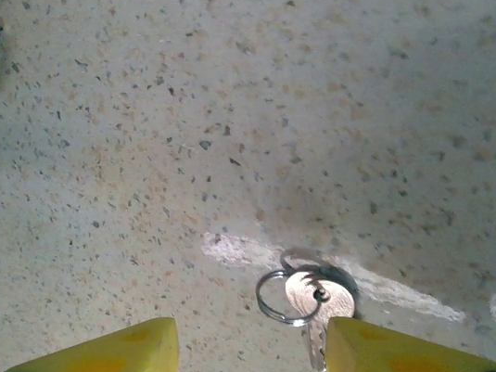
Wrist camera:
fingertip-to-key at [318, 306] lateral offset: Right: 22 mm
the key at [318, 306] along-axis offset from the gripper tips: 24 mm
